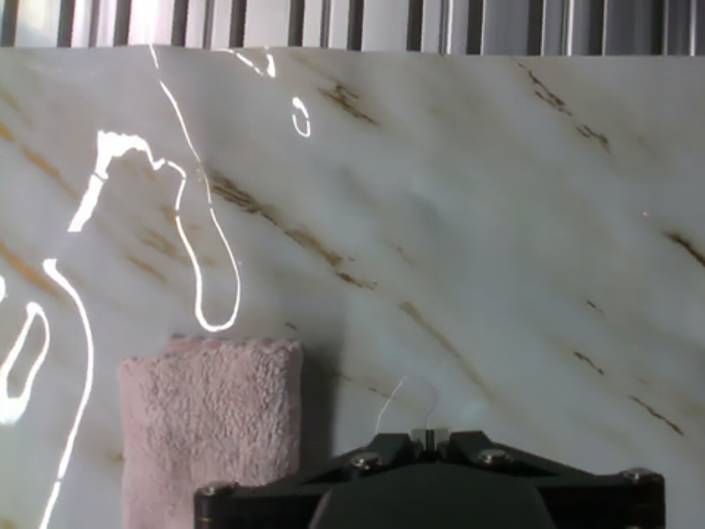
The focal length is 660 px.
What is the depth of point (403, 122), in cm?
43.0
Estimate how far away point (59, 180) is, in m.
0.430
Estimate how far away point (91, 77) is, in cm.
43.5
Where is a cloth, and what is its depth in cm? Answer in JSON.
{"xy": [209, 426], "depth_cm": 37.0}
